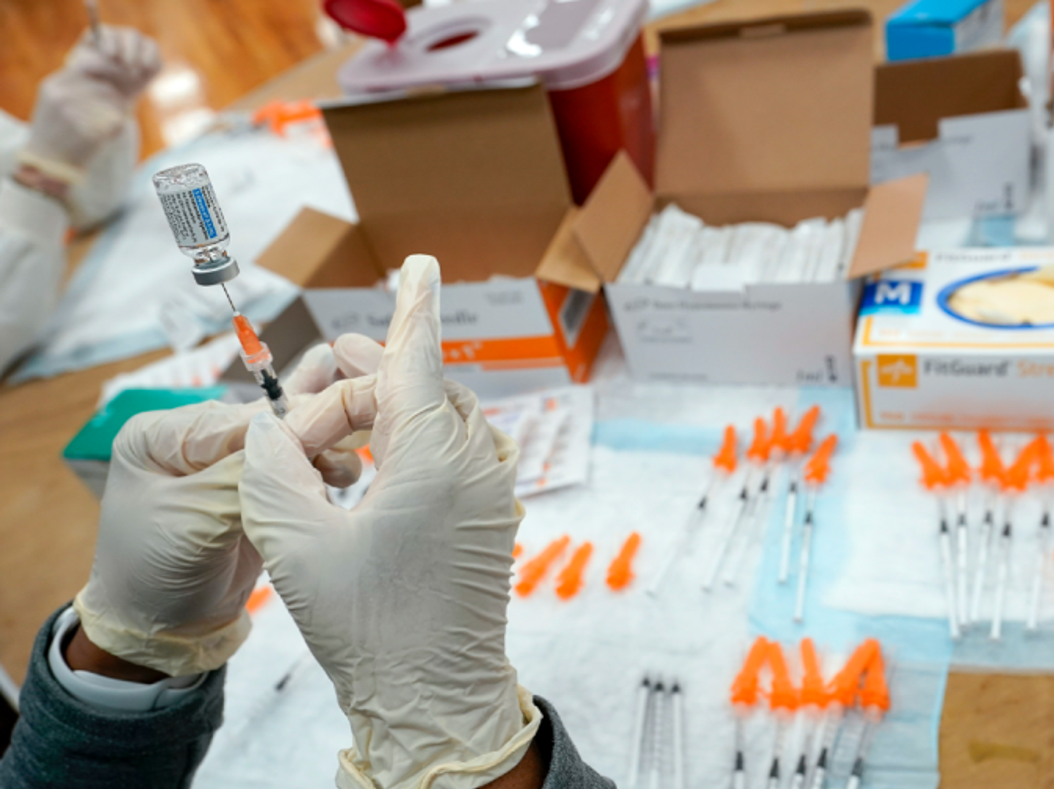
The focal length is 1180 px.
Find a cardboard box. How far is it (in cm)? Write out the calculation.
Position in the image: (741, 171)
Opposite edges: (707, 381), (801, 18)
Apparent size = √((801 − 707)² + (381 − 18)²) = 375 px
Actual size ≈ 26.9 cm
Distance = focal length × actual size / apparent size = 1180 × 26.9 / 375 = 84.6 cm
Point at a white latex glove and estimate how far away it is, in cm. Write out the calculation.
Position in the image: (184, 533)
Opposite edges: (127, 658), (315, 348)
Apparent size = √((315 − 127)² + (658 − 348)²) = 363 px
Actual size ≈ 17.3 cm
Distance = focal length × actual size / apparent size = 1180 × 17.3 / 363 = 56.2 cm
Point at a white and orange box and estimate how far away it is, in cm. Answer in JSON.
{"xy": [1053, 357], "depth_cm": 71.5}
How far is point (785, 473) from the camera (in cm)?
76.9
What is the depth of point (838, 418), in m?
0.80
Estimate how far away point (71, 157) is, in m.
1.12
